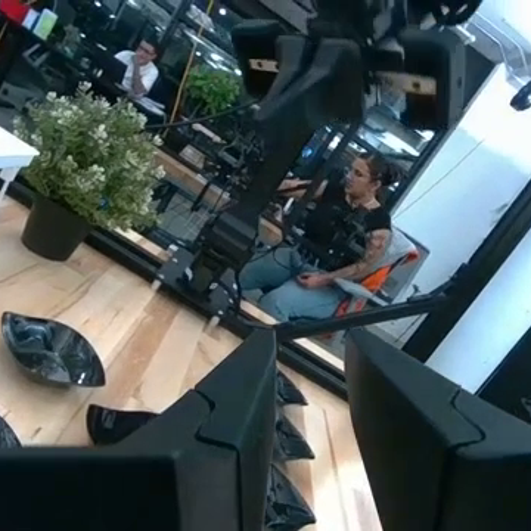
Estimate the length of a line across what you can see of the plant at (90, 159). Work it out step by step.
True span ≈ 16.6 cm
Endpoints: (78, 89), (103, 226)
Apparent span = √((103 - 78)² + (226 - 89)²) = 139 px
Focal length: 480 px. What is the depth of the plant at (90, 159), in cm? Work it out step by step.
Distance from the camera = focal length × true span / apparent span = 480 × 16.6 / 139 = 57.3 cm
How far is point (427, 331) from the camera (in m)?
0.78
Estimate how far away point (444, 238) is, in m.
3.78
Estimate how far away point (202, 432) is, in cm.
6.1
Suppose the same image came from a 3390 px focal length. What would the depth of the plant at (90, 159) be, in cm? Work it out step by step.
Distance from the camera = focal length × true span / apparent span = 3390 × 16.6 / 139 = 404.8 cm
